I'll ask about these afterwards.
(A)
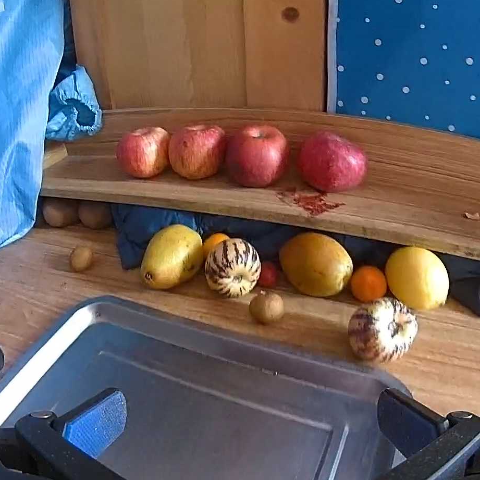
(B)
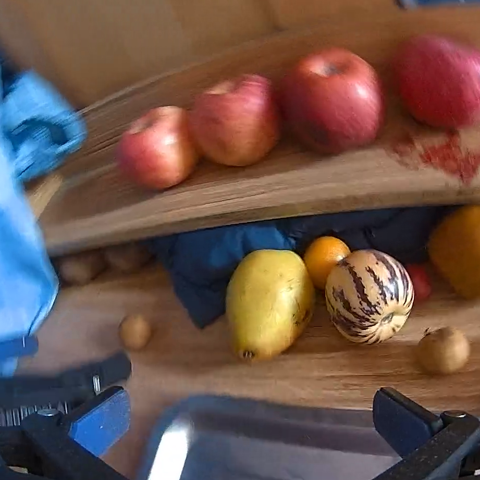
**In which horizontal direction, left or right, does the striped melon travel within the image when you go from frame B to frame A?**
left

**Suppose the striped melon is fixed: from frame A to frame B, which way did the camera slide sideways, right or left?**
left

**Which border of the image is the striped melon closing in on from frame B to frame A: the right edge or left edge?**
left edge

